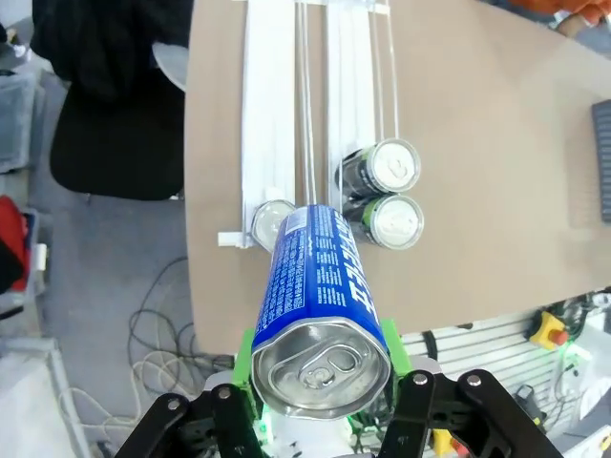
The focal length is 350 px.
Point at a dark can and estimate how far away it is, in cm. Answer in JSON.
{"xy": [385, 167], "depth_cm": 33.1}
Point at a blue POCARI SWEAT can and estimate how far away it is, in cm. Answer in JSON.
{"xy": [321, 362], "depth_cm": 11.2}
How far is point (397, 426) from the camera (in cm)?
8.2
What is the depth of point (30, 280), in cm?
105.6
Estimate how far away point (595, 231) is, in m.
0.58
